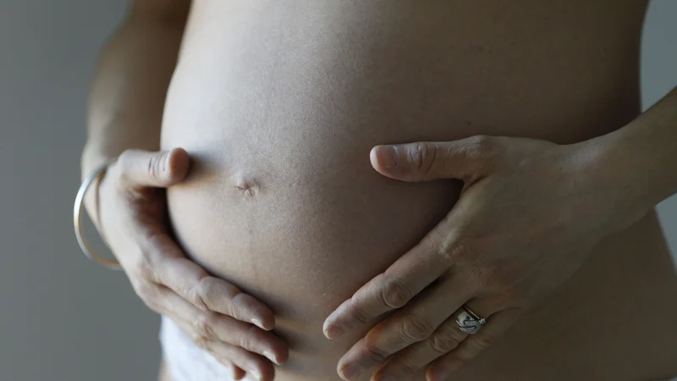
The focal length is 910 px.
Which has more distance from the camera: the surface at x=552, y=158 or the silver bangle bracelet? silver bangle bracelet
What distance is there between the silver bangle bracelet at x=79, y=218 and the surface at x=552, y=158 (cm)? 31.3
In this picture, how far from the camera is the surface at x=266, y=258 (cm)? 49.8
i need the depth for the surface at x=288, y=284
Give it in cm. 49.7
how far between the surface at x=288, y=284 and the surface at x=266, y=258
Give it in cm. 1.8
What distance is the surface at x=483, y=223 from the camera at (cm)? 46.0
